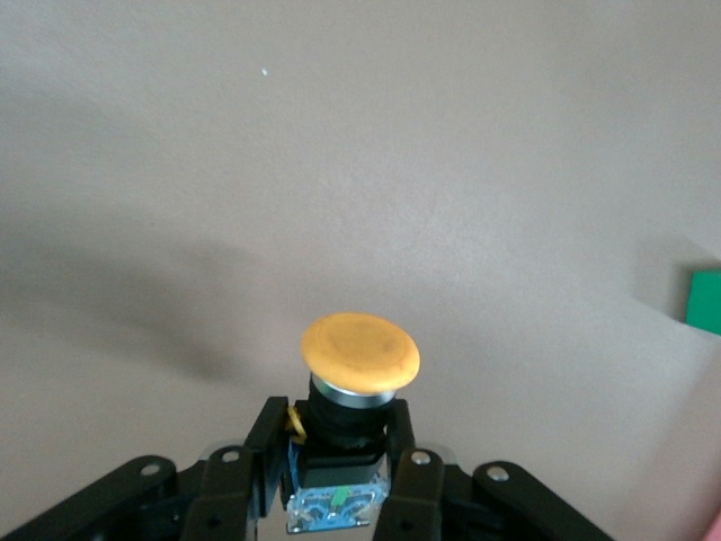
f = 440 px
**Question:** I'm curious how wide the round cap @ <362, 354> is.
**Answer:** It's about 3.7cm across.

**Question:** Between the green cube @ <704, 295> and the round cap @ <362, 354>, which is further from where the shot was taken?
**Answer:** the green cube

